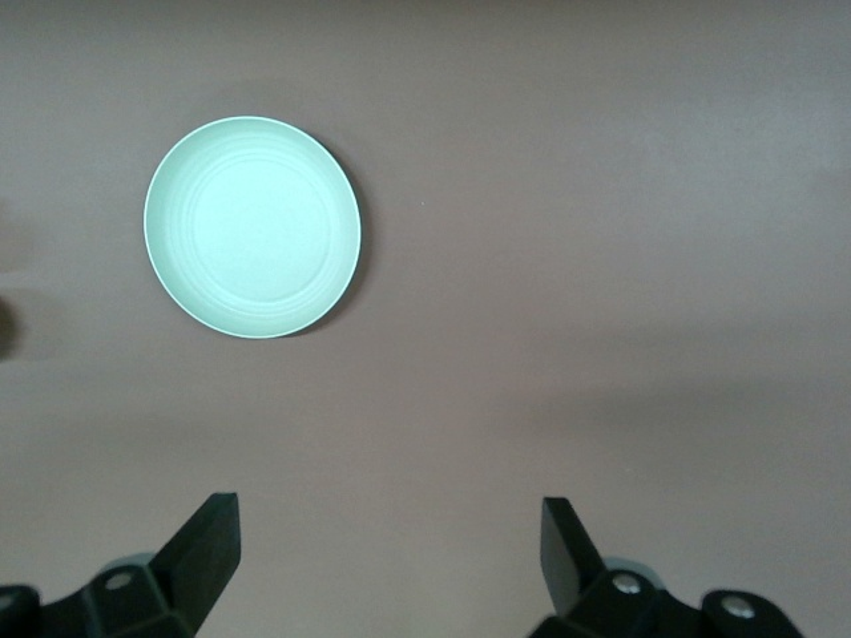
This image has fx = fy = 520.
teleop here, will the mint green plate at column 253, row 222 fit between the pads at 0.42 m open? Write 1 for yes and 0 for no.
1
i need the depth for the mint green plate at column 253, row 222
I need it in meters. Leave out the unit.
0.550
